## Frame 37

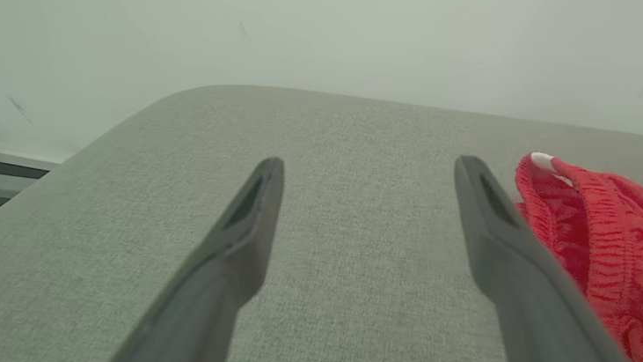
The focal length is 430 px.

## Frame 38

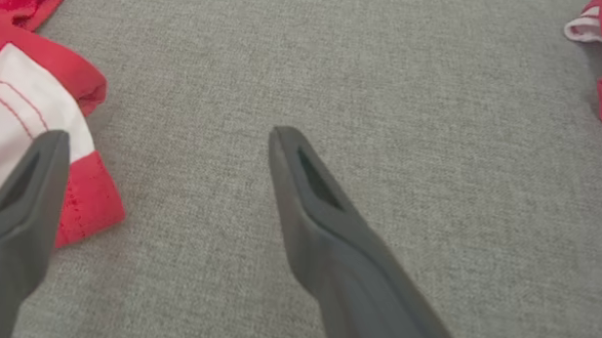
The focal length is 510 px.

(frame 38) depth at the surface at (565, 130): 20.4 cm.
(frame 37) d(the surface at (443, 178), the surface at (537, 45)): 35.2 cm.
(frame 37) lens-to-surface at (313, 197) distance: 31.0 cm.
